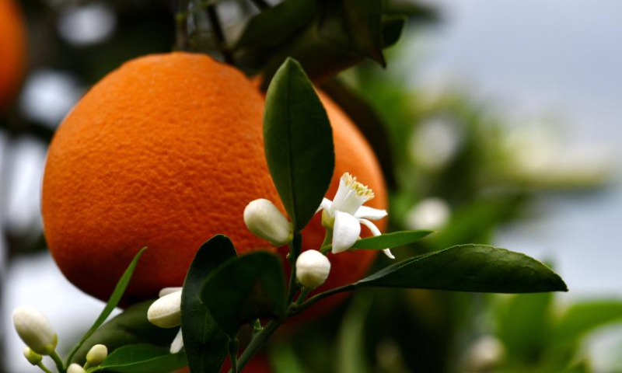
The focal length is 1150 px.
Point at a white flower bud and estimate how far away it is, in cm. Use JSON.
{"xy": [267, 222], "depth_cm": 25.3}
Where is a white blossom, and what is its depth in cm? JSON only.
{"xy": [350, 214], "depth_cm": 26.4}
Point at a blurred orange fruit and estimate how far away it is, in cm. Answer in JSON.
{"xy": [170, 174], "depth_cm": 27.4}
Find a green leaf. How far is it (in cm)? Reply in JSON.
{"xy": [469, 271], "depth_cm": 25.2}
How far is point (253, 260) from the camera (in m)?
0.230
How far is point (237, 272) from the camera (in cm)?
23.2
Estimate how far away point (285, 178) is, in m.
0.249
